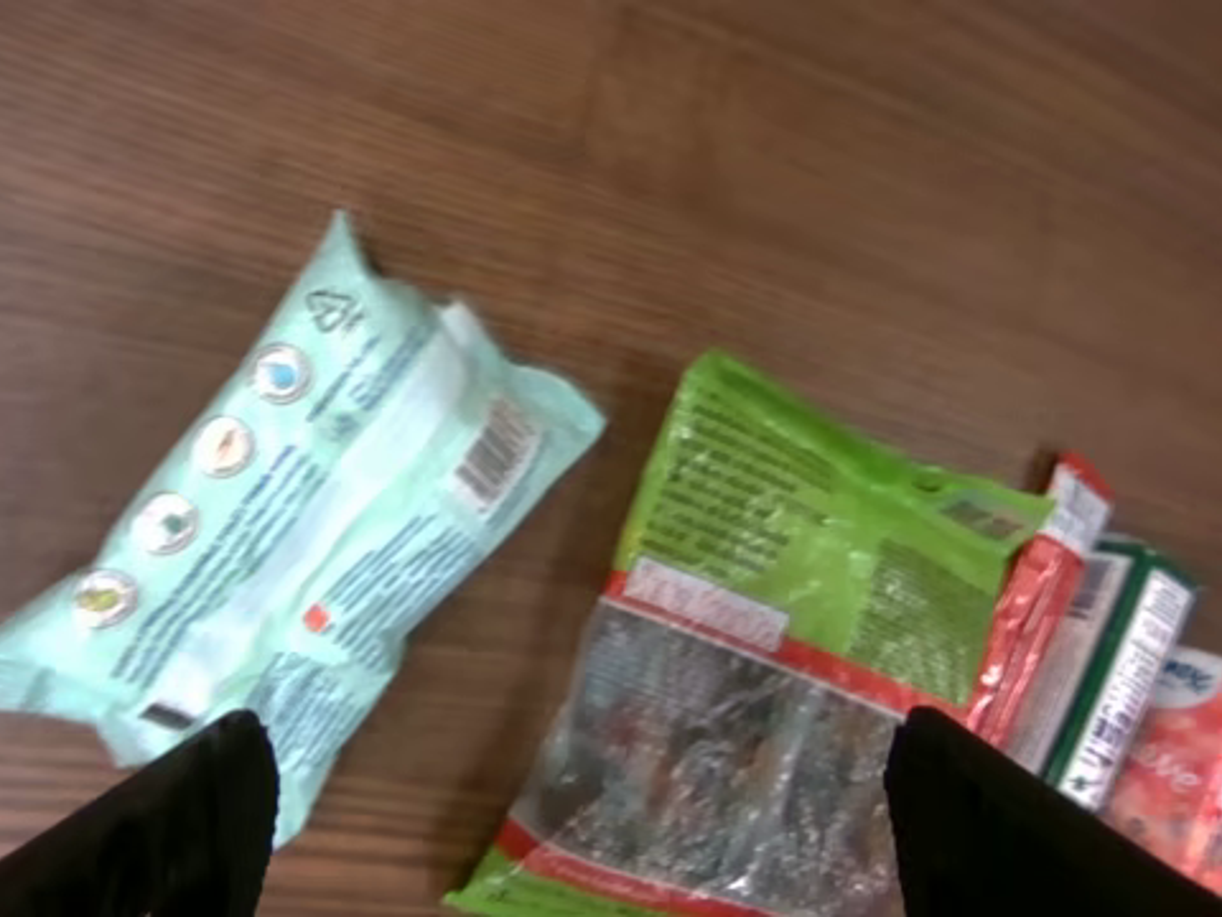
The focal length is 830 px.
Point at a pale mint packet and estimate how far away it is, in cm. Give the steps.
Location: (378, 444)
Endpoints: (160, 465), (400, 646)
Apparent size = √((400 - 160)² + (646 - 465)²) = 301 px
Actual size ≈ 6.4 cm
Distance = focal length · actual size / apparent size = 830 · 6.4 / 301 = 17.6 cm
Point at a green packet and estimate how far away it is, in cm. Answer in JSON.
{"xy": [793, 620], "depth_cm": 23.5}
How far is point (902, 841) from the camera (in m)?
0.092
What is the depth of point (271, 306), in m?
0.201
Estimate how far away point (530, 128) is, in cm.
22.1
